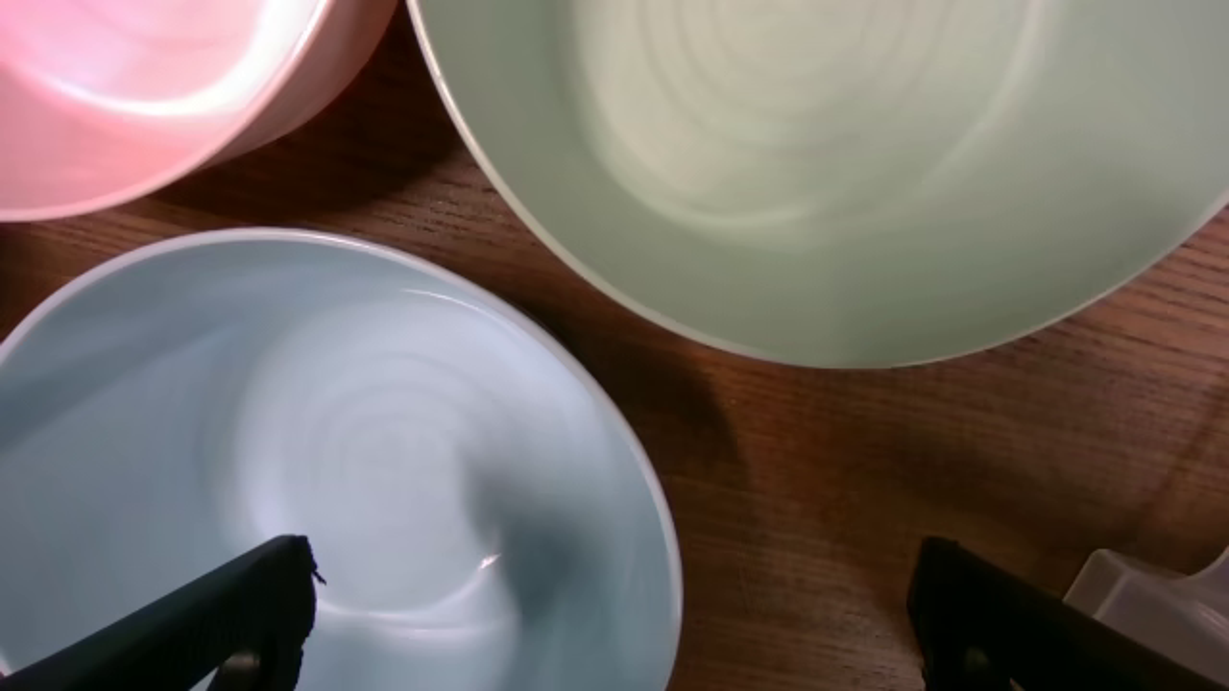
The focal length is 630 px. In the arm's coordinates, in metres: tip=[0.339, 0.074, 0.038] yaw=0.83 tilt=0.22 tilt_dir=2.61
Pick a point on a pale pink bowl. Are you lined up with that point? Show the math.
Pale pink bowl: pixel (150, 85)
Spot straight below the gripper: (615, 507)
Offset right in the image ≈ -0.098 m
Offset up in the image ≈ 0.076 m
Image right, in the arm's axes = (cos(yaw), sin(yaw)) = (cos(0.83), sin(0.83)) = (0.675, 0.738)
Image up, in the arm's axes = (-sin(yaw), cos(yaw)) = (-0.738, 0.675)
Move = offset right · image right + offset up · image up = -0.098 · (0.675, 0.738) + 0.076 · (-0.738, 0.675) = (-0.122, -0.021) m
Target = tip + move = (0.339, 0.074) + (-0.122, -0.021) = (0.217, 0.053) m
Distance to move = √((-0.122)² + (-0.021)²) = 0.124 m
Lined up (within 0.02 m)? 0.124 ≥ 0.02, so no
